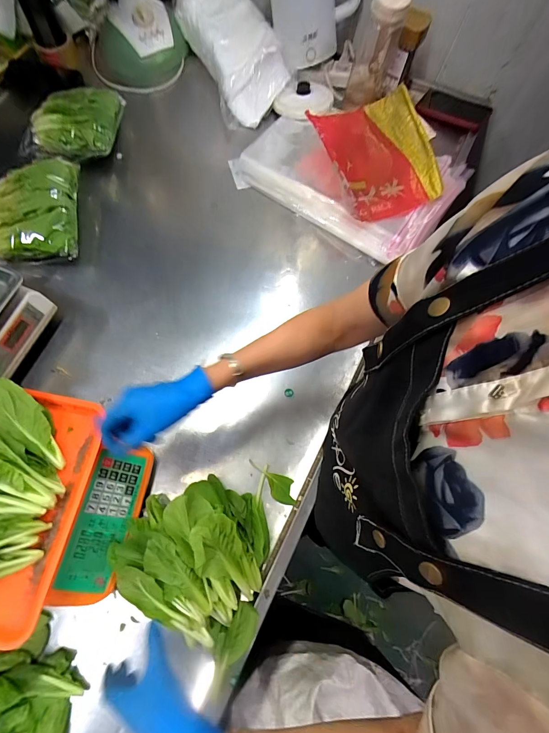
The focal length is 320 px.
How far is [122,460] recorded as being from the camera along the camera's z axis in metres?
0.472

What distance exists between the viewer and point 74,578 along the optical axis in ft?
1.305

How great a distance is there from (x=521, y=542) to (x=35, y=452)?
505 millimetres

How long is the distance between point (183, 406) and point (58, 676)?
0.430 m

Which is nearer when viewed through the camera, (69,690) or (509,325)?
(509,325)

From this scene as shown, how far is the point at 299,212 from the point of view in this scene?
76.1cm

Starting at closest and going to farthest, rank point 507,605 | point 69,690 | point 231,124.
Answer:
point 507,605 < point 69,690 < point 231,124

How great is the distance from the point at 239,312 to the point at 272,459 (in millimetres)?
303

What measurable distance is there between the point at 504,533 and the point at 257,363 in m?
0.299

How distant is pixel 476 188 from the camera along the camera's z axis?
3.124 ft

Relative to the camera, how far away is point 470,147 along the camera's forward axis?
0.828m

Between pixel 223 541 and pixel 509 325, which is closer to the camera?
pixel 509 325

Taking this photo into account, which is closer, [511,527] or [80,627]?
[511,527]

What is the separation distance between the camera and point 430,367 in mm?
255

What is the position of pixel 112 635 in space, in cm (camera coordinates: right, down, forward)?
(-24.3, 40.2, 42.8)

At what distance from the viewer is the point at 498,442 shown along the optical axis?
7.88 inches

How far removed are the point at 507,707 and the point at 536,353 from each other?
20.5 centimetres

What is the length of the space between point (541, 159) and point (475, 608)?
284mm

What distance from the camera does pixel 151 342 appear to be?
62.3 cm

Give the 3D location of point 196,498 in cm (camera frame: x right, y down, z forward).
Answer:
(-11.6, 19.6, 45.1)

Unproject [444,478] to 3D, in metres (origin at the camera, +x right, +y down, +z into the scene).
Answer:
(0.111, 0.075, 0.216)

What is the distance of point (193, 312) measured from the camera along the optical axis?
645mm

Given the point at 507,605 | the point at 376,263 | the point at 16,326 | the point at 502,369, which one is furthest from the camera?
the point at 376,263
